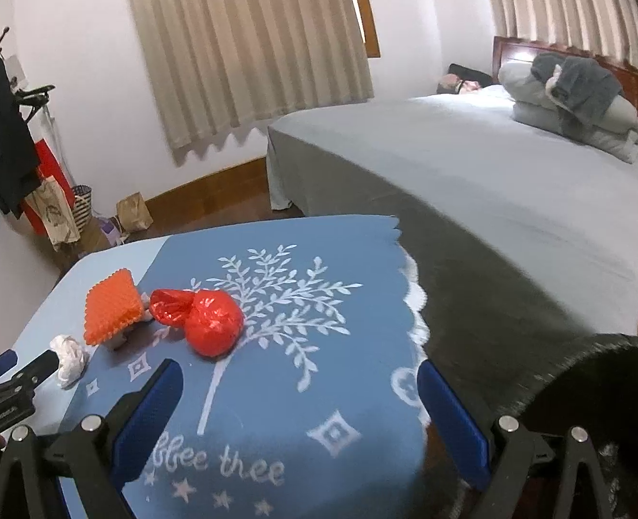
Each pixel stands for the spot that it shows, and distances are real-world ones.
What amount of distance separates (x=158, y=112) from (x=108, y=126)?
0.374 metres

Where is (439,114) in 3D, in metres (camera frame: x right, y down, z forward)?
(0.543, -0.652, 1.117)

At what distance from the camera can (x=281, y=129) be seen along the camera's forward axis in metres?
1.349

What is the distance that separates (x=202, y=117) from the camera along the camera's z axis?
1.672 meters

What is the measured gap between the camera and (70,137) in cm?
132.8

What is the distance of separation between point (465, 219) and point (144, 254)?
1.729 ft

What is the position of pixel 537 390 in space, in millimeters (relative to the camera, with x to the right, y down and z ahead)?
(140, 78, 132)

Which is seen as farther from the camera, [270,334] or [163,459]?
[270,334]

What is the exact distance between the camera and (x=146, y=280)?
33.5 centimetres

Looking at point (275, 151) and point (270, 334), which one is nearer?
point (270, 334)

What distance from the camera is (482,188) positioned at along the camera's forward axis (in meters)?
0.486

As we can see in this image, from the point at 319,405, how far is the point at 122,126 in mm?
2131

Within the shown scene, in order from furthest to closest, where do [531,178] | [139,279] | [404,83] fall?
[404,83], [531,178], [139,279]

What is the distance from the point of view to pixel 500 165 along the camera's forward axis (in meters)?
0.573

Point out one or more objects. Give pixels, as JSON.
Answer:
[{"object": "bin", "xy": [606, 400]}]

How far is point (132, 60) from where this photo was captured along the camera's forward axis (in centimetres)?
130.2

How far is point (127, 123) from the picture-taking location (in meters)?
1.514

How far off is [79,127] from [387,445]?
228.3cm
